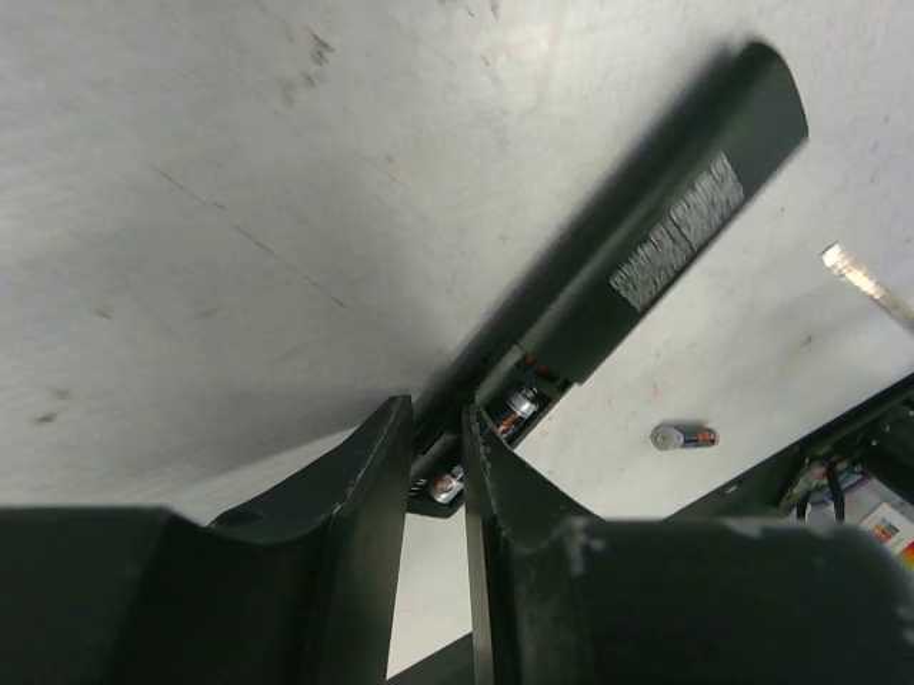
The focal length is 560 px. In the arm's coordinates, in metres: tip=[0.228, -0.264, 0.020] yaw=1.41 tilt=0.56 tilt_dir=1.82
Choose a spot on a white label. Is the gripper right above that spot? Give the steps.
White label: at (706, 206)
Spot straight below the gripper: (421, 395)
Offset right in the picture ≈ 0.075 m
Offset up in the picture ≈ 0.047 m
Picture right, in the arm's axes = (cos(yaw), sin(yaw)) = (cos(1.41), sin(1.41)) = (0.160, 0.987)
Picture up, in the arm's axes = (-sin(yaw), cos(yaw)) = (-0.987, 0.160)
Move = offset right · picture right + offset up · picture up = 0.075 · (0.160, 0.987) + 0.047 · (-0.987, 0.160) = (-0.034, 0.082) m
Target = tip + move = (0.228, -0.264) + (-0.034, 0.082) = (0.194, -0.182) m
Length of the move = √((-0.034)² + 0.082²) = 0.089 m
Lined up (within 0.02 m)? 0.089 ≥ 0.02, so no
